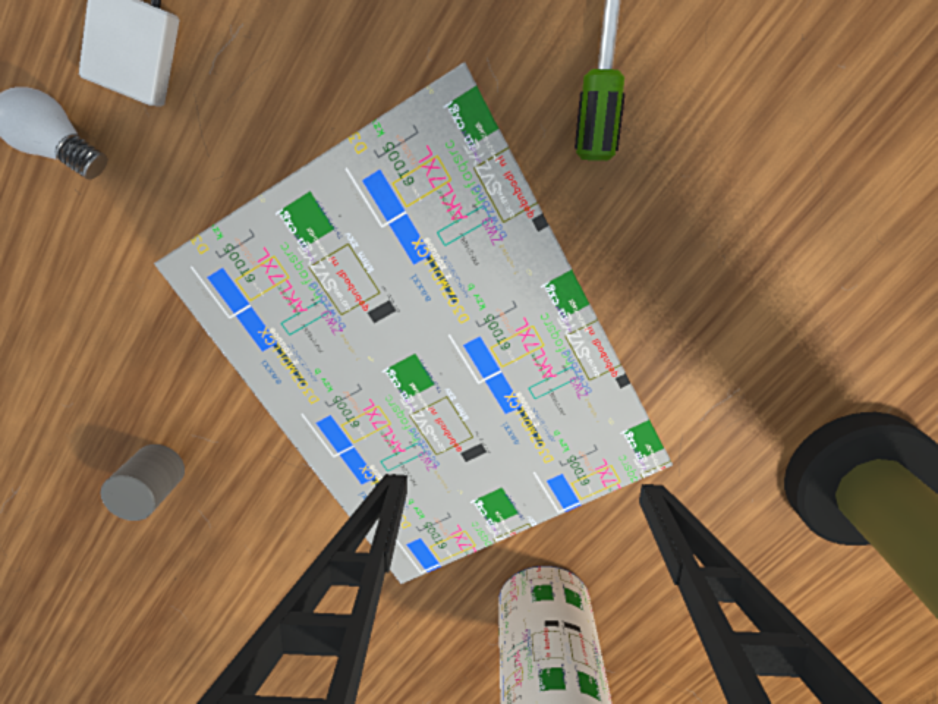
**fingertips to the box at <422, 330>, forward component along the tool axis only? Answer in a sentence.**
Projected onto the approach axis, the distance from the fingertips to the box at <422, 330> comes to 13.8 centimeters.

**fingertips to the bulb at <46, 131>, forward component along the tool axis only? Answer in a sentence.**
Projected onto the approach axis, the distance from the fingertips to the bulb at <46, 131> comes to 18.8 centimeters.

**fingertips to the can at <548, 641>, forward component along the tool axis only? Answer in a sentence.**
Projected onto the approach axis, the distance from the fingertips to the can at <548, 641> comes to 15.2 centimeters.

